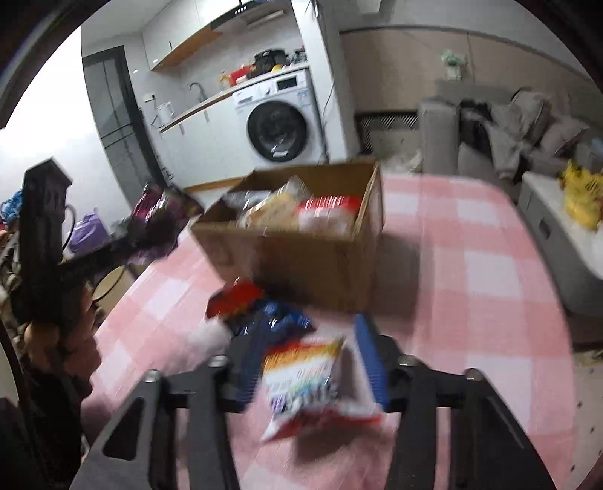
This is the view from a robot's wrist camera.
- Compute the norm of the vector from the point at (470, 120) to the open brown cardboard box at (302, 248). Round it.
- Straight line: 145 centimetres.
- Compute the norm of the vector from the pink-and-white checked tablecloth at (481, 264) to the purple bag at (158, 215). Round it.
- Straight line: 41 centimetres.
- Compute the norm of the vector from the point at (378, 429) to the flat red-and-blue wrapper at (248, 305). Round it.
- Straight line: 19 centimetres.
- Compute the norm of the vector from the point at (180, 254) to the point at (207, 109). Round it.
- Straight line: 234 centimetres.
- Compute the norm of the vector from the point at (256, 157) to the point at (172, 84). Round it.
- Straight line: 228 centimetres.
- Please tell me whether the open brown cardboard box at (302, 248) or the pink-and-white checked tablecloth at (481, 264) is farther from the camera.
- I'd go with the pink-and-white checked tablecloth.
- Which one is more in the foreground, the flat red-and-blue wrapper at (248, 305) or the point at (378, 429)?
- The point at (378, 429) is nearer.
